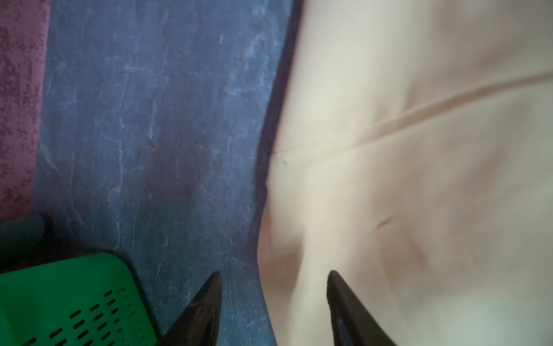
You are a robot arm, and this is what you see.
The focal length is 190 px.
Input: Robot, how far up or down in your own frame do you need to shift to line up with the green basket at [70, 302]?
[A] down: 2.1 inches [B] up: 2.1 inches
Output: [A]
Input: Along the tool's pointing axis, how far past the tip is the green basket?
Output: 0.9 inches.
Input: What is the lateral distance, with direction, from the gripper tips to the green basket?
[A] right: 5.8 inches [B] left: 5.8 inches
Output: [B]
